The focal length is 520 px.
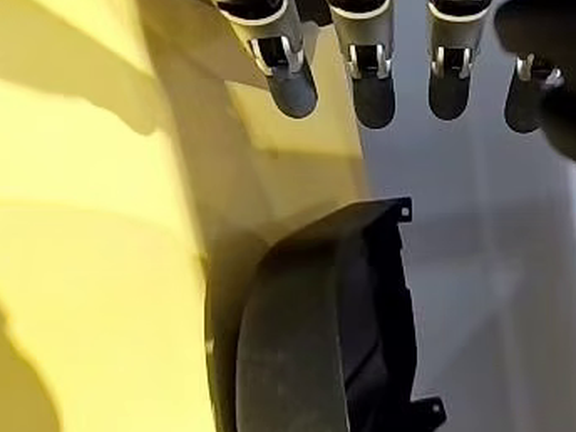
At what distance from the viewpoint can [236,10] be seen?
0.134m

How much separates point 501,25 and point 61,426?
0.420ft

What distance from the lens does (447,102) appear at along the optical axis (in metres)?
0.185

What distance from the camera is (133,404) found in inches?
6.09

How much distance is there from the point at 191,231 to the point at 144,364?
0.052 m

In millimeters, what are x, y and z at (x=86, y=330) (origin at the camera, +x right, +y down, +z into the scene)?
(-50, 30, 146)

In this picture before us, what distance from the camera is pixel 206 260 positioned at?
8.00 inches

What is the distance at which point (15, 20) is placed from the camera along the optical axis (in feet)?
0.498

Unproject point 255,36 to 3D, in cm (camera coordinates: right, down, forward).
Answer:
(-0.8, -4.7, 14.4)

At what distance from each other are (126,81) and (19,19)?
3.8 cm

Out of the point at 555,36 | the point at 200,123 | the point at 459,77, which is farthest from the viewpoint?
the point at 200,123

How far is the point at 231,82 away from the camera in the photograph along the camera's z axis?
260mm

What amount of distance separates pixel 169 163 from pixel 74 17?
5.0 cm

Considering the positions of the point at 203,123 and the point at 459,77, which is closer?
the point at 459,77

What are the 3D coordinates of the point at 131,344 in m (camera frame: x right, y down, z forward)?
(-0.043, 0.037, 0.160)

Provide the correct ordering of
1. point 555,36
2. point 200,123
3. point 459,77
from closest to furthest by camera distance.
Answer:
point 555,36 → point 459,77 → point 200,123

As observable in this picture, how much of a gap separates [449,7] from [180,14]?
127 millimetres

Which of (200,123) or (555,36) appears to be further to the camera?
(200,123)

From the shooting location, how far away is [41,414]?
0.130m

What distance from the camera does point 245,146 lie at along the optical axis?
0.833ft

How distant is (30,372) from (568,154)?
0.400 ft

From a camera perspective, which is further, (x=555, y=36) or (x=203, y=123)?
(x=203, y=123)

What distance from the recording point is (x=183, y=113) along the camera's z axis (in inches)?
8.40
